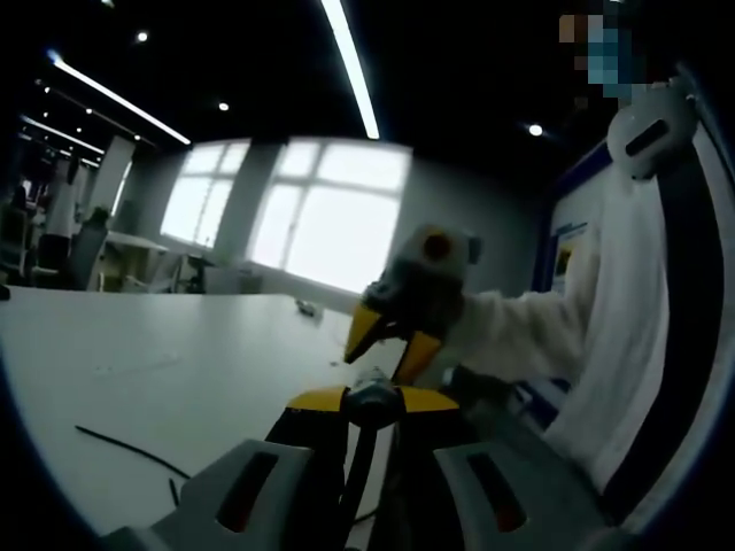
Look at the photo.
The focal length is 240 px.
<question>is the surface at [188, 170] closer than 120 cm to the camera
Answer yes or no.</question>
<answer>no</answer>
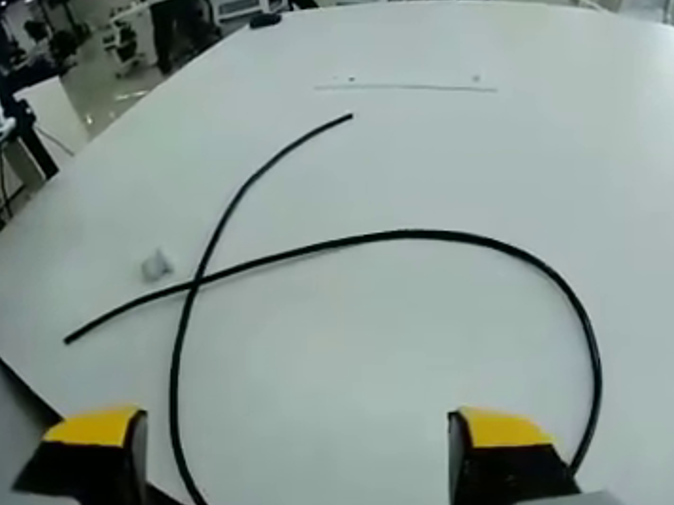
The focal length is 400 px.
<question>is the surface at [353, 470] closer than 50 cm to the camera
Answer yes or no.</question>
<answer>yes</answer>
